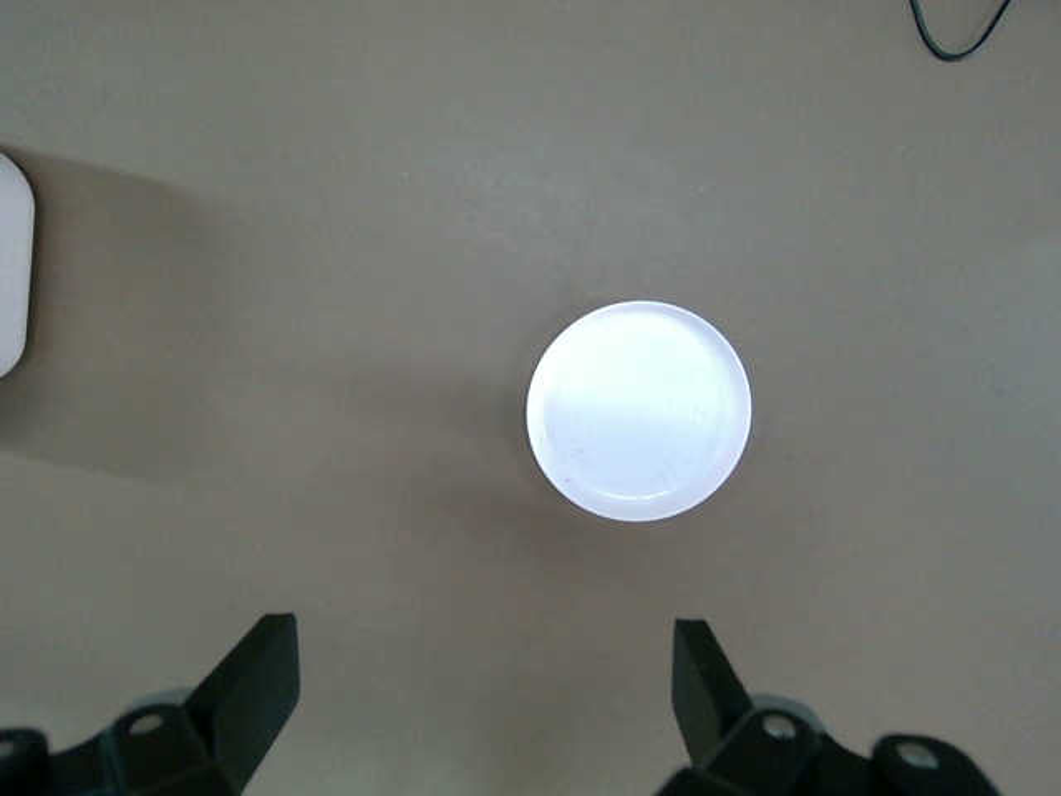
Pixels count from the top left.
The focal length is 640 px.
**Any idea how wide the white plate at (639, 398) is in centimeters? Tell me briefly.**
18.2 centimetres

